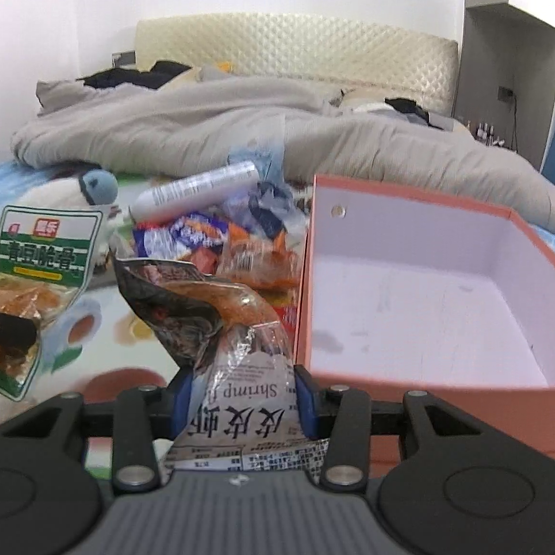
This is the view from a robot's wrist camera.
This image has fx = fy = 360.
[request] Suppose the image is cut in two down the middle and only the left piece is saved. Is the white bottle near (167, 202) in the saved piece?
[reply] yes
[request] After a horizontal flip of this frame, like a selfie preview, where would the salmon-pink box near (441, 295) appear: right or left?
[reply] left
